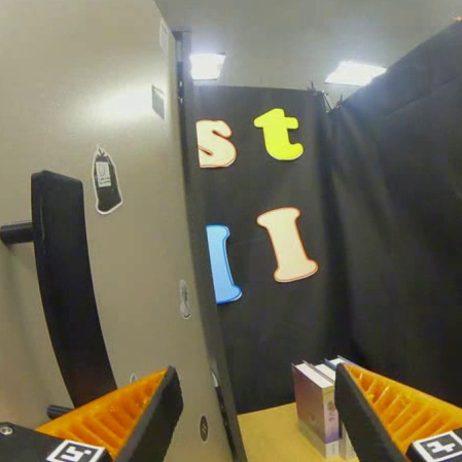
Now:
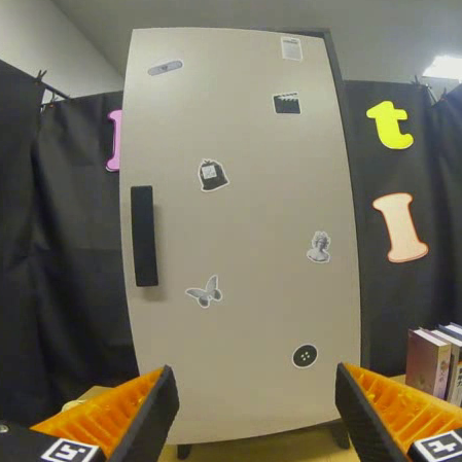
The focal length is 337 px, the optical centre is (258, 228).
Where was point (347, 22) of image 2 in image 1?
[248, 26]
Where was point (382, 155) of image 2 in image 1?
[268, 167]
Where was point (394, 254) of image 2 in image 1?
[280, 273]
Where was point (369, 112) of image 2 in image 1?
[257, 121]
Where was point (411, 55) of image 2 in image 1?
[306, 59]
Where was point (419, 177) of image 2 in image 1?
[308, 190]
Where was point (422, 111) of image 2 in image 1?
[315, 119]
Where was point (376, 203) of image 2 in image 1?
[260, 219]
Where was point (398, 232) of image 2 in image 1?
[284, 249]
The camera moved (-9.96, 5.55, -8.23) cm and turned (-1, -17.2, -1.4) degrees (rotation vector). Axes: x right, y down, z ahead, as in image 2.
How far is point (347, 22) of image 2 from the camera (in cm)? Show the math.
Match in image 1: (248, 26)
Lens distortion: too large to triangulate
Estimated depth ≈ 209.7 cm
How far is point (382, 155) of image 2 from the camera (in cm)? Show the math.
Match in image 1: (268, 167)
Lens distortion: too large to triangulate
Estimated depth ≈ 132.1 cm
